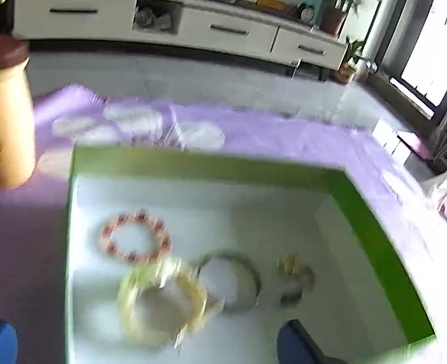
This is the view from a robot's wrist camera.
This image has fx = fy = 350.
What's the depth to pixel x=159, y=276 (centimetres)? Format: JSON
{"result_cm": 23.0}
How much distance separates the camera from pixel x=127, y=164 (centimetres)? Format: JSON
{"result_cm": 28.8}
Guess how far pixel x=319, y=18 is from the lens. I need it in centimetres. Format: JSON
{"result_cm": 225.7}
